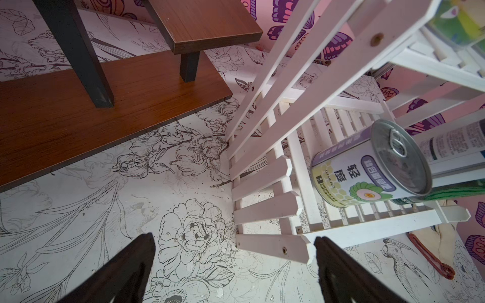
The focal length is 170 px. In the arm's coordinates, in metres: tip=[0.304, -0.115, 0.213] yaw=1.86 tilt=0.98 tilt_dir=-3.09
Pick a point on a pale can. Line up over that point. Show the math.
Pale can: at (367, 167)
Where the gripper would land: (193, 242)
Offset right in the image ≈ 0.134 m
Offset up in the image ≈ 0.059 m
Image right, in the arm's axes = (cos(yaw), sin(yaw)) = (cos(1.86), sin(1.86)) = (-0.285, 0.958)
Image up, in the arm's axes = (-sin(yaw), cos(yaw)) = (-0.958, -0.285)
Move = offset right × image right + offset up × image up = 0.134 × (-0.285, 0.958) + 0.059 × (-0.958, -0.285) = (-0.095, 0.112) m
New position = tip + move = (0.304, -0.115) + (-0.095, 0.112) = (0.209, -0.003) m
Distance to move = √((-0.095)² + 0.112²) = 0.147 m
Lined up before moving (within 0.02 m)? 0.147 ≥ 0.02, so no
